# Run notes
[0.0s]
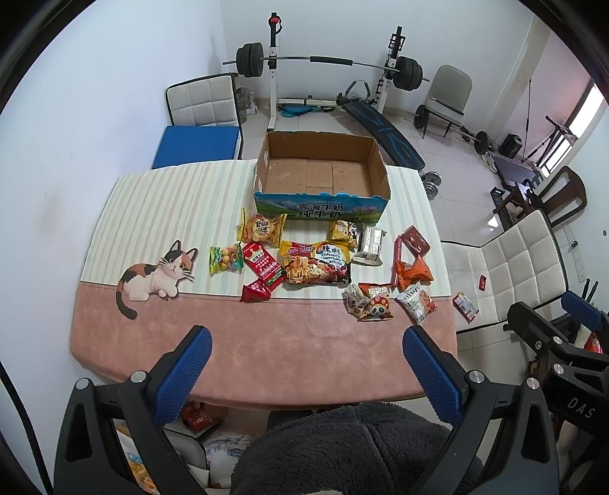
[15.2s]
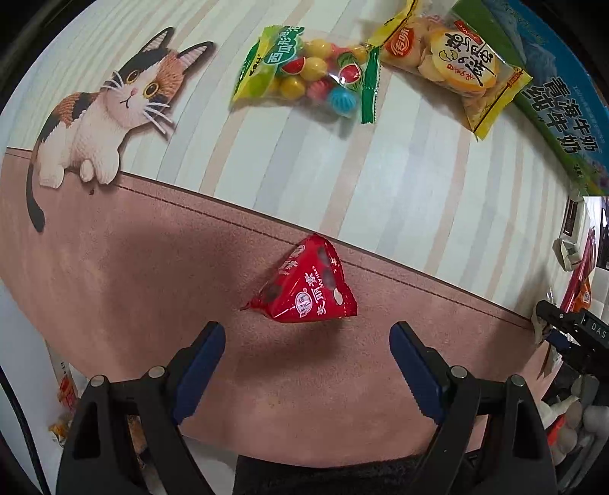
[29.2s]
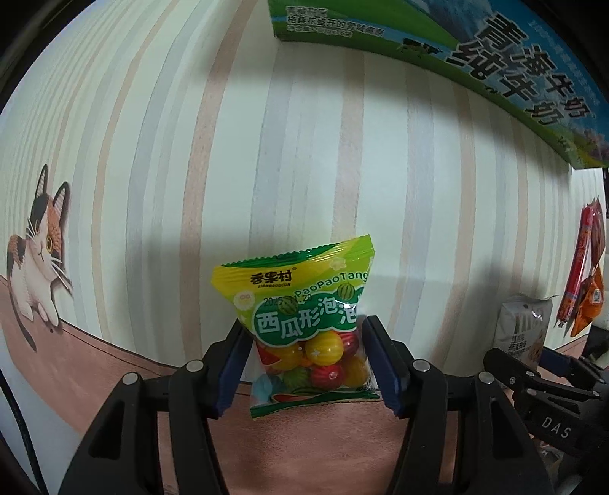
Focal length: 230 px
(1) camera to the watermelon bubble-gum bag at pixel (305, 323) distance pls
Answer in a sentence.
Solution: The watermelon bubble-gum bag at pixel (305, 323) sits about 9.1 cm away.
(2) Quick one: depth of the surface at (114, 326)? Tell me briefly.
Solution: Looks like 11.2 cm.
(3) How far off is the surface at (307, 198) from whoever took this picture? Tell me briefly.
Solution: Roughly 10.6 cm.
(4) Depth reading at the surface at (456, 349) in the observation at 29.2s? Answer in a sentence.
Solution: It's roughly 12.4 cm from the lens.
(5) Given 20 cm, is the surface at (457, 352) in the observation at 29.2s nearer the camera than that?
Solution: yes
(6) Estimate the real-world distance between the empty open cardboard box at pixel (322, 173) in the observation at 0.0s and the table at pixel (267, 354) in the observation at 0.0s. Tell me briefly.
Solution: Somewhere around 55.6 cm.
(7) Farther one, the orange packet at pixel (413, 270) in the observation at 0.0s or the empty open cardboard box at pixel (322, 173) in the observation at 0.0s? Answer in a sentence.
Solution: The empty open cardboard box lies farther out.
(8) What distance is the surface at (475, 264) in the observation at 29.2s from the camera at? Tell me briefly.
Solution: Roughly 11.6 cm.
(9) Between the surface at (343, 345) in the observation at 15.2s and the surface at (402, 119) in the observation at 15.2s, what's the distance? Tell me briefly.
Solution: About 21.5 cm.
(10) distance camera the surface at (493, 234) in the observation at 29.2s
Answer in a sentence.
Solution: The surface at (493, 234) in the observation at 29.2s sits about 11.4 cm away.
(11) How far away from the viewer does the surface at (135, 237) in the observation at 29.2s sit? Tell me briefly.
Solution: Approximately 10.5 cm.
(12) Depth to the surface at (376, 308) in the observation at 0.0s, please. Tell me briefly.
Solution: Roughly 52.8 cm from the viewpoint.
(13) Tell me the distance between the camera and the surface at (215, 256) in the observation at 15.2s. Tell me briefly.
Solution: Approximately 18.8 cm.
